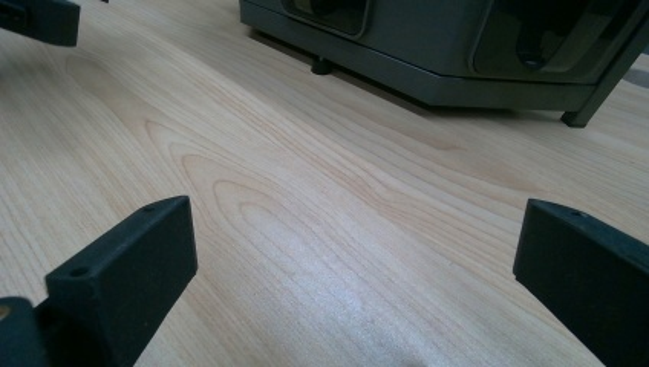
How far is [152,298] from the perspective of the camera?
0.226 ft

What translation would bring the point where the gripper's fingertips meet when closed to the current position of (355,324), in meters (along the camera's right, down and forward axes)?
(0.003, 0.046, 0.011)

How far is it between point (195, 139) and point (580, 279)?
0.19 metres

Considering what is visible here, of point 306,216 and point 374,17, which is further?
point 374,17

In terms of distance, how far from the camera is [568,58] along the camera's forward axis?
20.5 centimetres

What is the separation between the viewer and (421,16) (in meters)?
0.21

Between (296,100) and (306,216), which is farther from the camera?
(296,100)

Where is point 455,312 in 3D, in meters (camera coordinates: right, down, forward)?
(0.051, 0.051, 0.130)

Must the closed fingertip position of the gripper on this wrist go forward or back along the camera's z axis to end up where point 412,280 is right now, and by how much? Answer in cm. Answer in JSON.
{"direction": "forward", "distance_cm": 2.7}

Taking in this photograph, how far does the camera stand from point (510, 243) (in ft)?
0.52

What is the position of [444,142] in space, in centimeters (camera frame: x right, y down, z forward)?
(8.0, -2.7, 22.2)

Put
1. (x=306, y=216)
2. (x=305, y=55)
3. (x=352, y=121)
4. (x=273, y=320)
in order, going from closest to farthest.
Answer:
(x=273, y=320) < (x=306, y=216) < (x=352, y=121) < (x=305, y=55)

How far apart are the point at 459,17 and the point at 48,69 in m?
0.30

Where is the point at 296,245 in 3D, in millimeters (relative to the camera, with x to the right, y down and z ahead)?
(-12, 28, 148)

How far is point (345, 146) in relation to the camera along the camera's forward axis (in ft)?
0.69

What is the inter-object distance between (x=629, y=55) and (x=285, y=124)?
23.2 centimetres

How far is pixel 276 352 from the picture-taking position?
0.11 m

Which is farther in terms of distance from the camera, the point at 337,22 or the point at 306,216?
the point at 337,22

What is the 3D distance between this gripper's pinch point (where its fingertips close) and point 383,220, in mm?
57

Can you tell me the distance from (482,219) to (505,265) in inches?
1.09

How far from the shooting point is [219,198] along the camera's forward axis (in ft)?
0.55

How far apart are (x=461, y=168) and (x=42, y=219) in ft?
0.71

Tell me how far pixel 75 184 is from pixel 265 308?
11.9 centimetres

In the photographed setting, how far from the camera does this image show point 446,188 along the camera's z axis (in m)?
0.19

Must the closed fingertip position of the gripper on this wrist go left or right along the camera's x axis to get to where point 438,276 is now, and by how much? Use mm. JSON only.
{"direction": "right", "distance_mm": 40}

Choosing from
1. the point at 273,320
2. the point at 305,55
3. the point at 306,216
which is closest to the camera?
the point at 273,320

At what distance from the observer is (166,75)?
26.4cm
